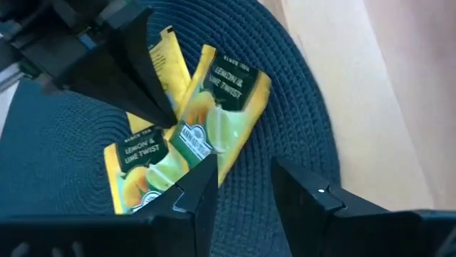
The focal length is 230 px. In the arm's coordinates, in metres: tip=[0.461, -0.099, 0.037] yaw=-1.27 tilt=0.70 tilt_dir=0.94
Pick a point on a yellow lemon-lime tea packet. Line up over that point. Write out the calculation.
Yellow lemon-lime tea packet: at (226, 95)
Where the gripper would land: (271, 168)
Gap right in the picture ≈ -0.021 m
Gap up in the picture ≈ 0.044 m
Picture right, in the arm's axes = (cos(yaw), sin(yaw)) = (cos(-1.27), sin(-1.27)) = (0.296, -0.955)
Picture up, in the arm's axes = (-sin(yaw), cos(yaw)) = (0.955, 0.296)
Move = gap right × picture right + gap up × picture up = -0.021 × (0.296, -0.955) + 0.044 × (0.955, 0.296) = (0.036, 0.033) m
Goal = tip + move = (0.461, -0.099) + (0.036, 0.033) = (0.497, -0.066) m
Distance to move = √(0.036² + 0.033²) = 0.049 m
Lined up to begin with (within 0.02 m)? 0.049 ≥ 0.02, so no
